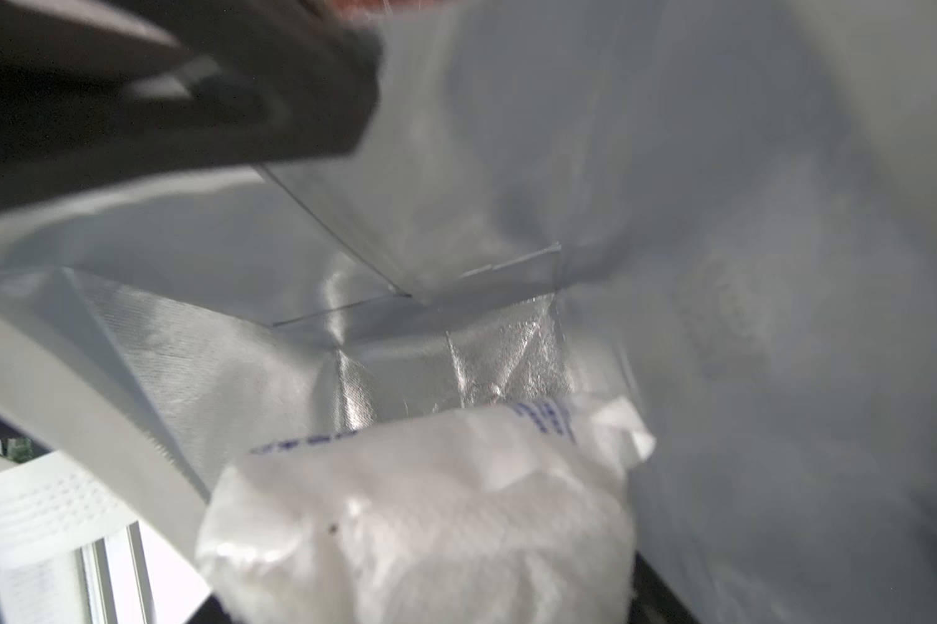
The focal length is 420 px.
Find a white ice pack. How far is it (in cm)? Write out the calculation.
Location: (437, 535)
Edge pixels: (201, 528), (634, 528)
Apparent size = 634 - 201 = 433 px
Real size ≈ 6.1 cm
Distance from the camera = focal length * real size / apparent size = 420 * 6.1 / 433 = 5.9 cm
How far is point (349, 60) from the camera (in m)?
0.067
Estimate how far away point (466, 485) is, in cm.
6.0
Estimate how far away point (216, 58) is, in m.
0.058
